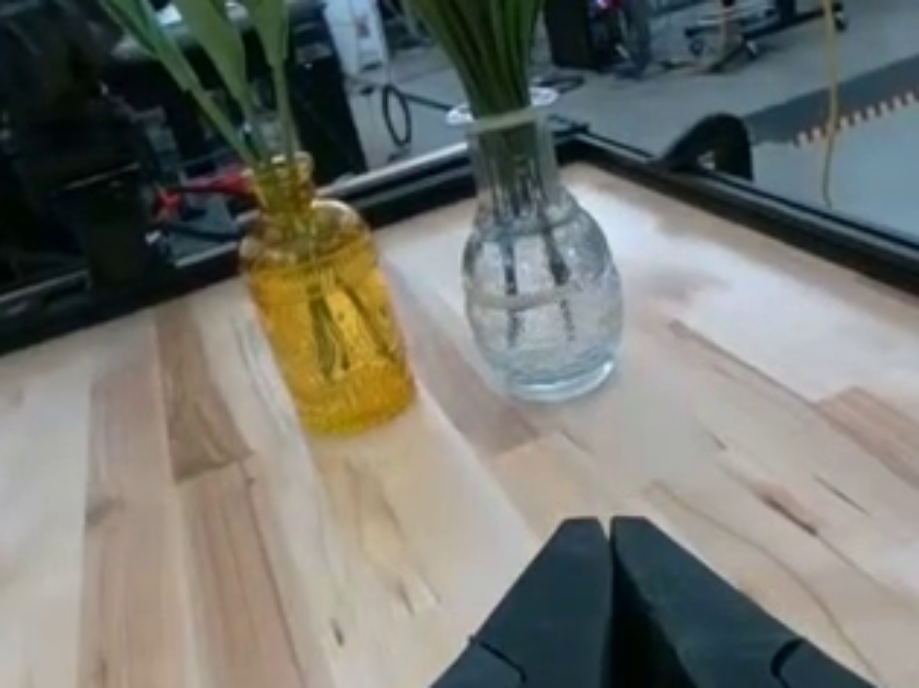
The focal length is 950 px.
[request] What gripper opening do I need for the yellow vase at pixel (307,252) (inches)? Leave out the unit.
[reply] 2.3
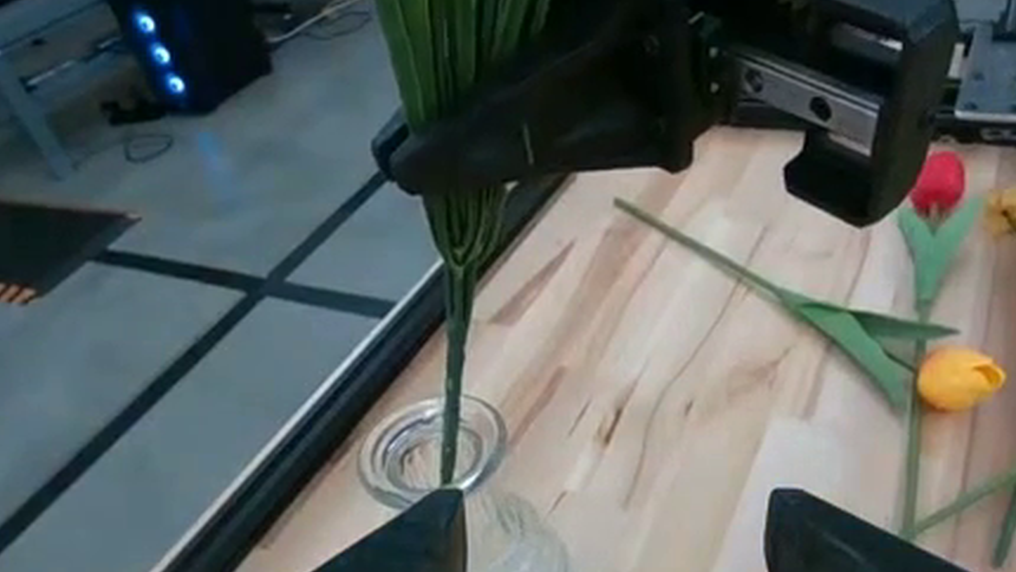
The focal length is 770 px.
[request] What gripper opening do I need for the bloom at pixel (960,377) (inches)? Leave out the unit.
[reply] 1.7
